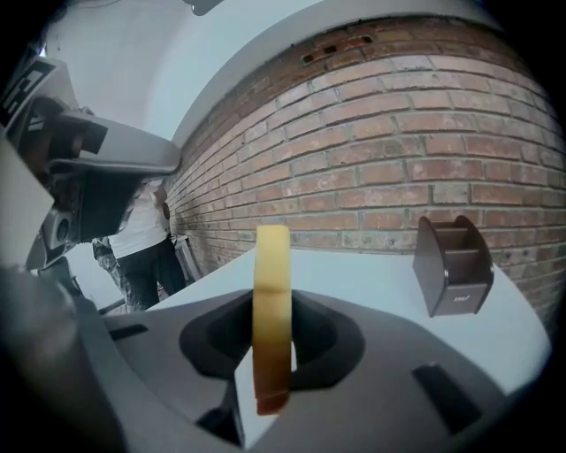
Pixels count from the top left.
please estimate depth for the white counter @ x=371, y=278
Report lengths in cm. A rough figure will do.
25 centimetres
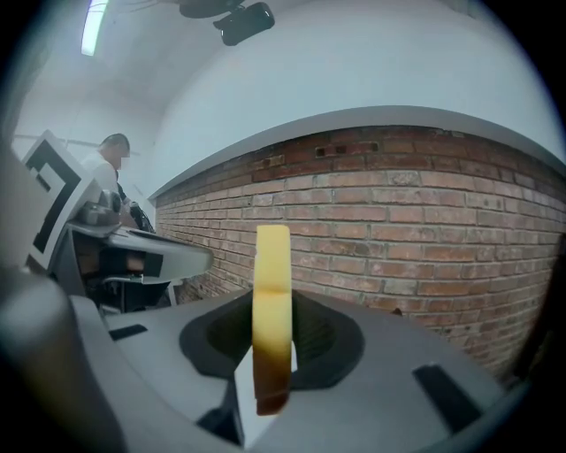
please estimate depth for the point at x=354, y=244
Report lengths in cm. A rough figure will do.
40 centimetres
